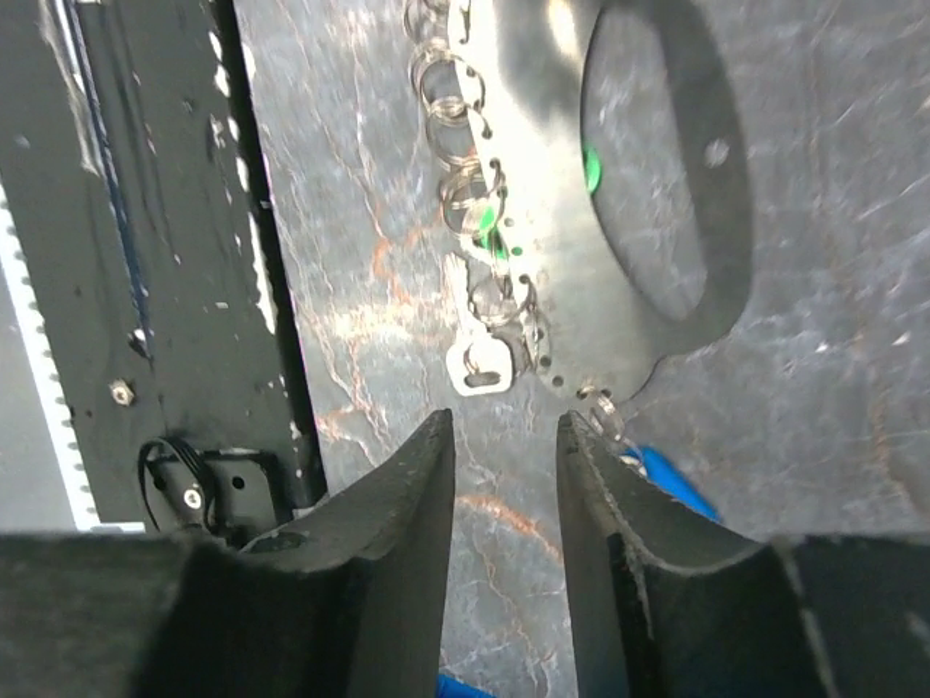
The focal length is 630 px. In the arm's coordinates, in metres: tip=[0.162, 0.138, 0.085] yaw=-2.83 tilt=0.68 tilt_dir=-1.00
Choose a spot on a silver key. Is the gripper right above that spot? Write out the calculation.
Silver key: pixel (477, 355)
Where the gripper would land: (552, 345)
Offset right in the image ≈ -0.029 m
Offset up in the image ≈ -0.005 m
Image right, in the arm's axes = (cos(yaw), sin(yaw)) = (cos(-2.83), sin(-2.83)) = (-0.952, -0.307)
Image up, in the arm's axes = (-sin(yaw), cos(yaw)) = (0.307, -0.952)
Move = offset right × image right + offset up × image up = -0.029 × (-0.952, -0.307) + (-0.005) × (0.307, -0.952) = (0.026, 0.014) m
Target = tip + move = (0.162, 0.138) + (0.026, 0.014) = (0.188, 0.152) m
Length of the move = √(0.026² + 0.014²) = 0.030 m
Lined up (within 0.02 m)? 0.030 ≥ 0.02, so no
